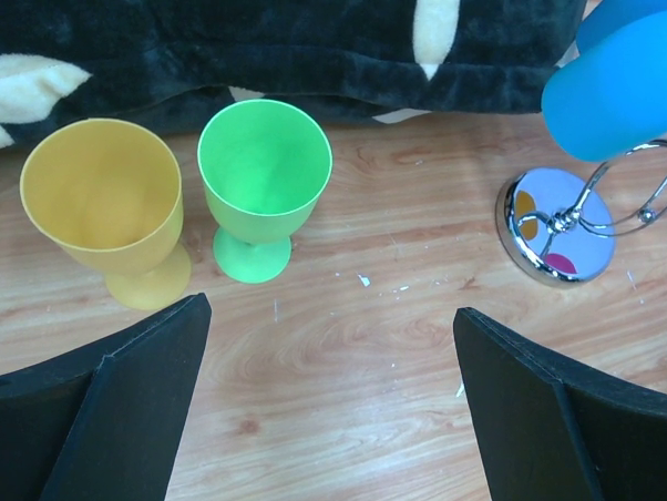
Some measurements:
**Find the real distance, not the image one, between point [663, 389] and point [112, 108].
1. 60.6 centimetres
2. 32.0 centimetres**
1.

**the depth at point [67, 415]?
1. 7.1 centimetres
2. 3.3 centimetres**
1.

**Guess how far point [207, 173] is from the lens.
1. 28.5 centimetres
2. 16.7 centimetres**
1.

